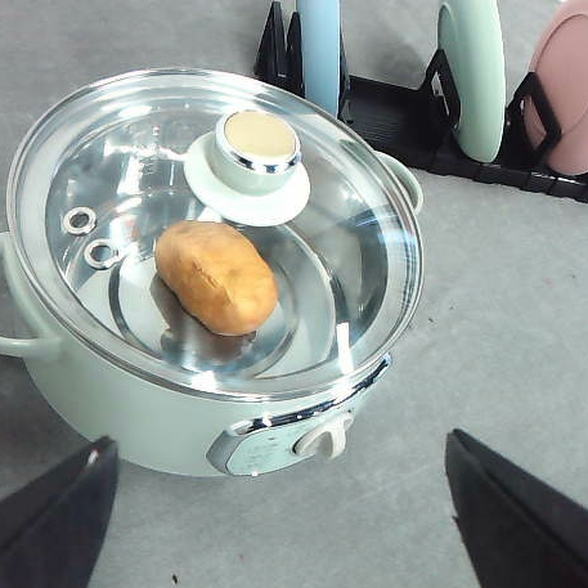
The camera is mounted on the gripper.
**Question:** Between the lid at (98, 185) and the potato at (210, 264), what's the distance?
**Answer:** approximately 9.2 cm

